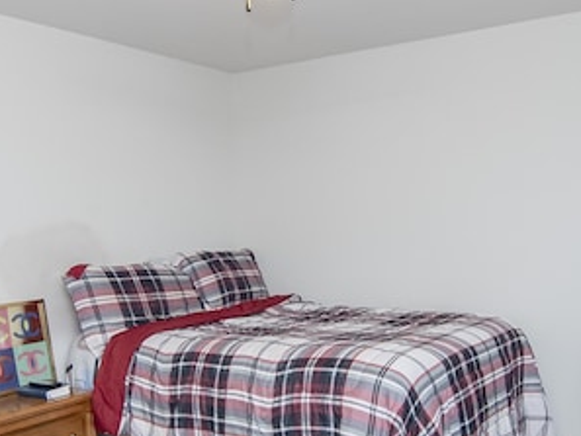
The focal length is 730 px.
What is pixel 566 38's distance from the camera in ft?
13.0

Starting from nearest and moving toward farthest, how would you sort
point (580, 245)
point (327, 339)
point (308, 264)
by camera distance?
point (327, 339)
point (580, 245)
point (308, 264)

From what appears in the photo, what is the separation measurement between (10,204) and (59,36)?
951mm

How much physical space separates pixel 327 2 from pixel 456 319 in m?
1.70

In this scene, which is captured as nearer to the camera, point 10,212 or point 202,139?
point 10,212

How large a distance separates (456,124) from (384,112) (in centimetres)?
45

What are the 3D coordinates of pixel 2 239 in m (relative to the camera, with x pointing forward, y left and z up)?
(3.46, 1.41, -0.11)

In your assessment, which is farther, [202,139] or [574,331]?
[202,139]

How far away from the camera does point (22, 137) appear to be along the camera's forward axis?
11.8 feet

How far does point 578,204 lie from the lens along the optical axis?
394 cm

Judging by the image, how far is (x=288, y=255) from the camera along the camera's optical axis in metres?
4.87

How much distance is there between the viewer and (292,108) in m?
4.85

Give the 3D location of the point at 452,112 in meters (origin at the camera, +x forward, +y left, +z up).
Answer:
(4.28, -0.90, 0.58)

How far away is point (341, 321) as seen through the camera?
12.7ft

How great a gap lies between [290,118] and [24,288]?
6.94 ft

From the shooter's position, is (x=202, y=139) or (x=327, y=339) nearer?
(x=327, y=339)

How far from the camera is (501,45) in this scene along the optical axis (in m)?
4.14

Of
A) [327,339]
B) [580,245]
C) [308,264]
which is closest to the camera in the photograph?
[327,339]

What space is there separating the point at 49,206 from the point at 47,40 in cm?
85

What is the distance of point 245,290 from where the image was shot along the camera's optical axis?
4.46m

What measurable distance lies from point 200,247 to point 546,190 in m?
2.12

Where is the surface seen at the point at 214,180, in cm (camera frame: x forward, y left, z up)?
(494, 53, 24)

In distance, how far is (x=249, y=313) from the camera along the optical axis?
417cm
